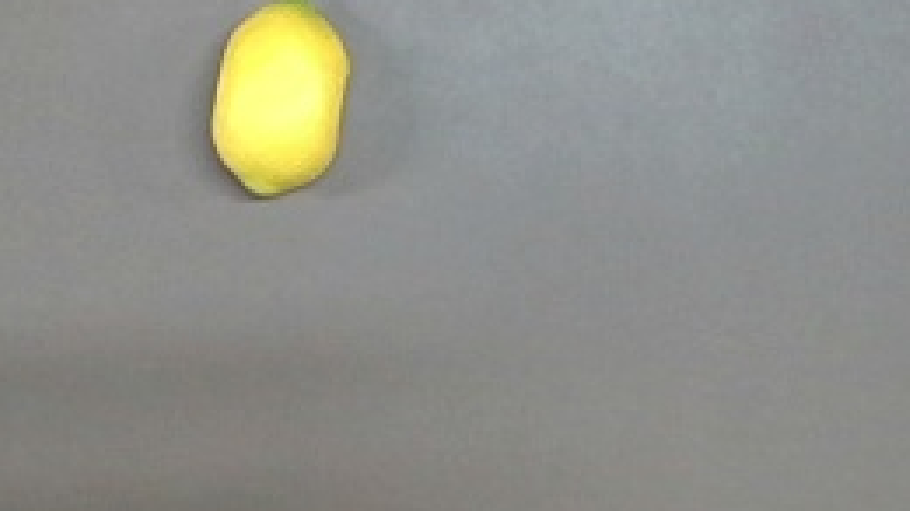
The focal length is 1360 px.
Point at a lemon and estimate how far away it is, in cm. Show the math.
Position in the image: (281, 82)
Edges: (217, 84), (342, 101)
Size in the image = sqrt((342 - 217)^2 + (101 - 84)^2) = 126 px
Actual size ≈ 5.5 cm
Distance from the camera = focal length * actual size / size in the image = 1360 * 5.5 / 126 = 59.4 cm
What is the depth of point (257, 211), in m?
0.65
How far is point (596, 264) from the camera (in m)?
0.65
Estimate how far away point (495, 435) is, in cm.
65.6
